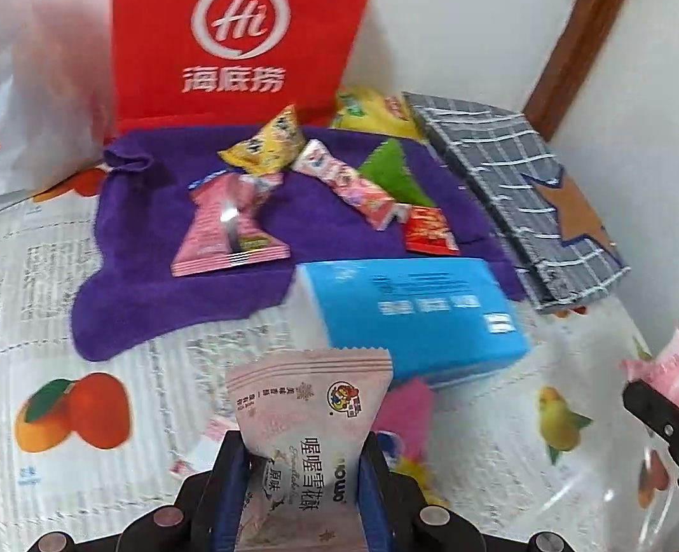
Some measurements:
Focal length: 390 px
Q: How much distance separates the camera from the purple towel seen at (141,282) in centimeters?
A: 22.4 centimeters.
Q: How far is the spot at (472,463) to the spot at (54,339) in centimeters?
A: 31.0 centimeters.
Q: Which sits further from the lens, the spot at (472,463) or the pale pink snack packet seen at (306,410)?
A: The spot at (472,463).
